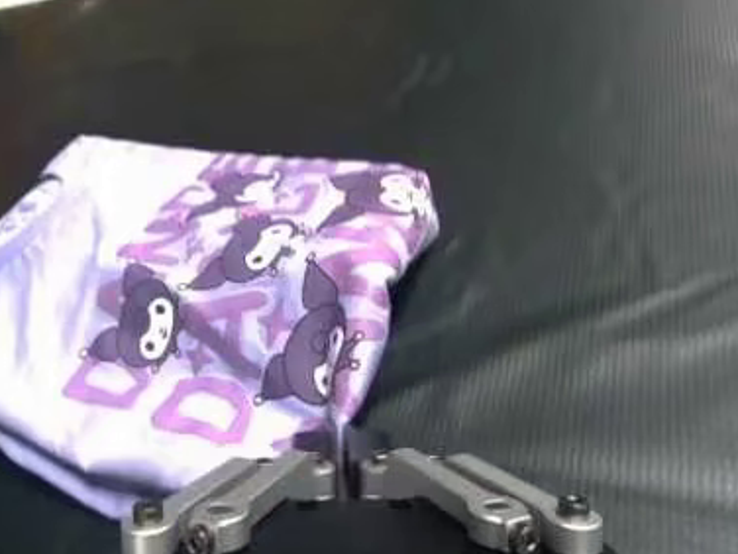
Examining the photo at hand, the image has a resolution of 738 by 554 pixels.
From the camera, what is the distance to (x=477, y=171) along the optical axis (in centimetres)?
33.2

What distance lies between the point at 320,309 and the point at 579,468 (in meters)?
0.103

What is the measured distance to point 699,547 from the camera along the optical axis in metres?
0.189

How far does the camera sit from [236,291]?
0.260 m

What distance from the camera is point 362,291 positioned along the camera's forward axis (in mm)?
240

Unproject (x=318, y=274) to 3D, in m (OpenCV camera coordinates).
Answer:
(-0.020, -0.001, 0.251)

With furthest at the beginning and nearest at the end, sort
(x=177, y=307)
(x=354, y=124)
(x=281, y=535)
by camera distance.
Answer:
(x=354, y=124), (x=177, y=307), (x=281, y=535)

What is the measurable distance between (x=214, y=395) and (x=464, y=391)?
0.094m

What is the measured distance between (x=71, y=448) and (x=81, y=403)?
0.75 inches

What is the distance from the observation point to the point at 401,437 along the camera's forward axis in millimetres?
236

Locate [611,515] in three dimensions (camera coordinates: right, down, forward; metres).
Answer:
(0.073, 0.072, 0.202)

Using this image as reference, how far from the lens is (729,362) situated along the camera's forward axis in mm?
227

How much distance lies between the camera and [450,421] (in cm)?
23.5

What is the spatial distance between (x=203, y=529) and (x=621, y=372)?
156 mm

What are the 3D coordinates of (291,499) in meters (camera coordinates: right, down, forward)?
(-0.021, 0.061, 0.174)

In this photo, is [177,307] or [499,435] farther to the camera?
[177,307]

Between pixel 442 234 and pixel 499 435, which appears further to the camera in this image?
pixel 442 234

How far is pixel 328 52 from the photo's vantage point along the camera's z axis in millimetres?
468

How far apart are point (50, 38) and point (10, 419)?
572 millimetres

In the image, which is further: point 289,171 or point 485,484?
point 289,171

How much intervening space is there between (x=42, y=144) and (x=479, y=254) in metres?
0.389

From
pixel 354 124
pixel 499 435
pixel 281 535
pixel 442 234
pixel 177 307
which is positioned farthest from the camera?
pixel 354 124

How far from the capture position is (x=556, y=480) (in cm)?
21.3
